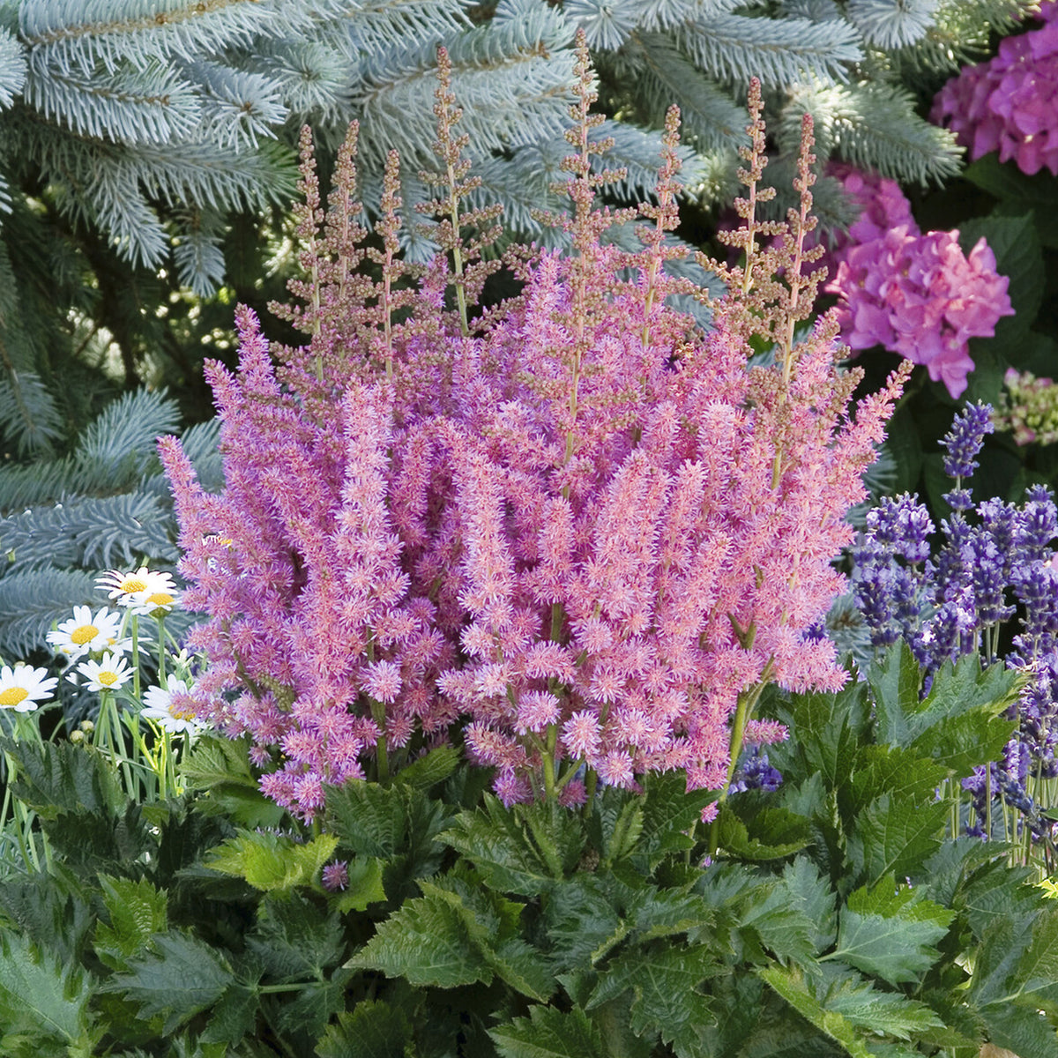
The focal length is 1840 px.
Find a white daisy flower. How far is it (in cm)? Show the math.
Location: (134, 584)
Edges: (96, 584), (175, 584)
Size in the image = 175 - 96 = 79 px
Real size ≈ 5.0 cm
Depth = focal length · real size / size in the image = 1840 · 5.0 / 79 = 116.5 cm
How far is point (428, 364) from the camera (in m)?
0.853
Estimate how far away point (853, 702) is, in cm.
92.1
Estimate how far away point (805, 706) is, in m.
0.911
